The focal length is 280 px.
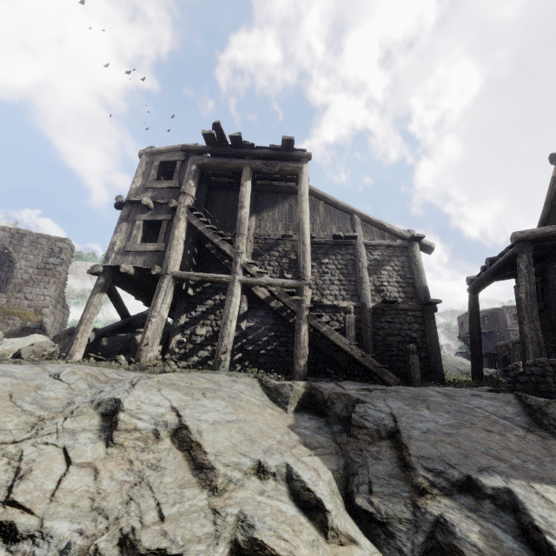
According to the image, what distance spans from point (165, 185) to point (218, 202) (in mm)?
2695

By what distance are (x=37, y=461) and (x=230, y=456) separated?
2.43 metres

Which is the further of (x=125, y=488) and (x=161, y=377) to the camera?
(x=161, y=377)

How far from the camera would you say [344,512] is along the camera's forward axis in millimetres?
4164

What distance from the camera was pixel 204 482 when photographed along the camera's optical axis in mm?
3711

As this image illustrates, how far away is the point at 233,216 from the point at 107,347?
7.24 meters

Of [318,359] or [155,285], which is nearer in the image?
[318,359]

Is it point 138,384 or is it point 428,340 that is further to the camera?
point 428,340

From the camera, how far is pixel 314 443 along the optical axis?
520cm

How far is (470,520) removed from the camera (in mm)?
3646

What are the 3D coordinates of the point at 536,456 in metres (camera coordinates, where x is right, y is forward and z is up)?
(3.97, 4.27, -2.74)

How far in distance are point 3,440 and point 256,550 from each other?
3588 millimetres

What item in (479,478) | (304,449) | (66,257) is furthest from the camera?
(66,257)

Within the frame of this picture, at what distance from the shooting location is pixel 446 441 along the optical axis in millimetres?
4652

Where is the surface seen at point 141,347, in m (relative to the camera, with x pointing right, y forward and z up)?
(-4.14, 8.41, -2.09)

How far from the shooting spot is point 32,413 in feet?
13.6

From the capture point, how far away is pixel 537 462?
13.6 feet

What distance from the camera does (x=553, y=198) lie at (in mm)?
10844

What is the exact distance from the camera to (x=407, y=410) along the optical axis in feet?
18.3

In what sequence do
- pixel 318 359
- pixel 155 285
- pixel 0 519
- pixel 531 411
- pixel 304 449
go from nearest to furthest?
pixel 0 519
pixel 304 449
pixel 531 411
pixel 318 359
pixel 155 285

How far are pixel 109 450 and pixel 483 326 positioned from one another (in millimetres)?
42324

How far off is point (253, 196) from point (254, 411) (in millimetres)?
9972

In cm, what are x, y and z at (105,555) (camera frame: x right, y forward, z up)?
(-180, 290, -290)
